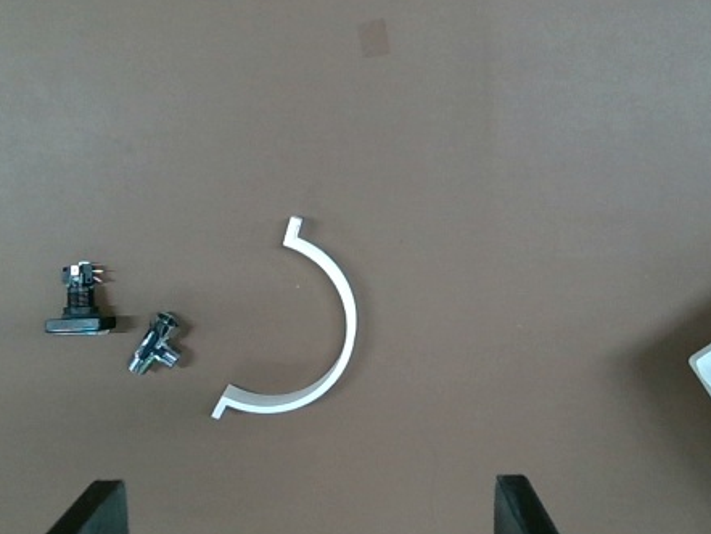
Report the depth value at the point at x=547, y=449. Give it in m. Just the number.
0.57
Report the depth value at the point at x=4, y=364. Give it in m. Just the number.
0.59
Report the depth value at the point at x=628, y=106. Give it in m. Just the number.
0.53
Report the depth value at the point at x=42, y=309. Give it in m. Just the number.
0.58
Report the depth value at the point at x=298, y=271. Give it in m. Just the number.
0.56
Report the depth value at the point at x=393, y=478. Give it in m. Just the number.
0.59
